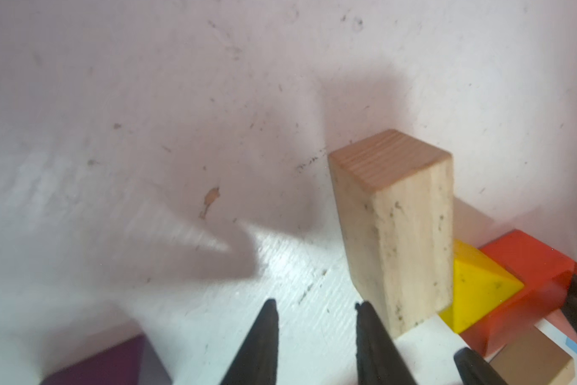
the purple cube at column 96, row 377 range from camera:
0.084m
the purple cube at column 96, row 377 left/right of gripper:
left
